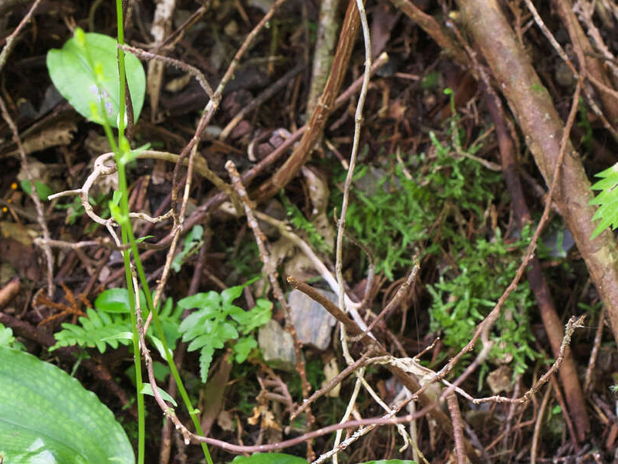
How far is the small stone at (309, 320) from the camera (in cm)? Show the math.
Opposite edges: (292, 290), (324, 350)
Real size ≈ 3.3 cm
Apparent size = √((324 - 292)² + (350 - 290)²) = 68 px
Focal length ≈ 3360 px
Depth = focal length · real size / apparent size = 3360 · 3.3 / 68 = 163.1 cm
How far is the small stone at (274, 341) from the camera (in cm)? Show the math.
Opposite edges: (270, 319), (290, 369)
Real size ≈ 2.7 cm
Apparent size = √((290 - 270)² + (369 - 319)²) = 54 px
Depth = focal length · real size / apparent size = 3360 · 2.7 / 54 = 168.0 cm
